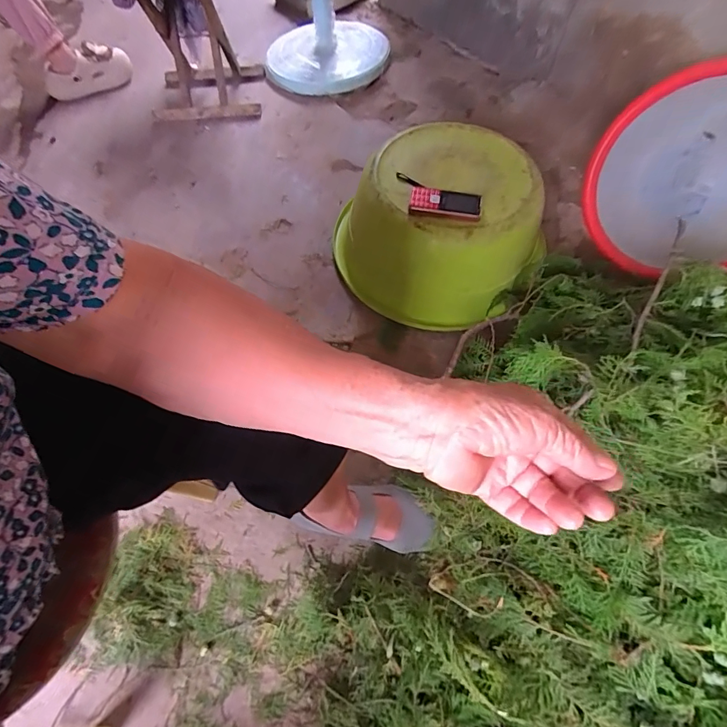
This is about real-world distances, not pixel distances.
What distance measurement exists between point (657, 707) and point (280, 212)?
101.3 cm

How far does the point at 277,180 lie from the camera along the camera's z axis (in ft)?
3.369

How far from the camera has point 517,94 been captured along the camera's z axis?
3.777 feet

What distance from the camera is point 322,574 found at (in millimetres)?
628

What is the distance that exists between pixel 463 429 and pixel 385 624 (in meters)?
0.448

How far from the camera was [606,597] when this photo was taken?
489 millimetres

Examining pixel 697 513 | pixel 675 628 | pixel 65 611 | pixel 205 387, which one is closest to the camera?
pixel 205 387

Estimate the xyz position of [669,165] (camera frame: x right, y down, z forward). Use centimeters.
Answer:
(61.2, -40.0, 87.7)

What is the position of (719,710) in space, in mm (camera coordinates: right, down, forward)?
(332, 324, 424)

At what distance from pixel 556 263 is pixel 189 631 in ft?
2.782

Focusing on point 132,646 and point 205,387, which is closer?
point 205,387

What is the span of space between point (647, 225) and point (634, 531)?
0.761 m

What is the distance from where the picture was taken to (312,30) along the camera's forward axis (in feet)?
3.943

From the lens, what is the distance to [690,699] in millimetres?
432

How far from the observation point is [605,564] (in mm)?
507

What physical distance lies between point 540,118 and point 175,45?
39.39 inches

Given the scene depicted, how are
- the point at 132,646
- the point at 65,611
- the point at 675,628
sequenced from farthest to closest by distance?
1. the point at 132,646
2. the point at 675,628
3. the point at 65,611

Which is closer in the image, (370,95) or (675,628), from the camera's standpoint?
(675,628)

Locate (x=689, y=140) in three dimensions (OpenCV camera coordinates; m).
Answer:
(0.622, -0.431, 0.839)

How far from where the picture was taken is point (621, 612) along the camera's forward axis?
47.6 cm

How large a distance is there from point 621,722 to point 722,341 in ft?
1.562

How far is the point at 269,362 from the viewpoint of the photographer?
9.87 inches

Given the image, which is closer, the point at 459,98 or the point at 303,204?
the point at 303,204
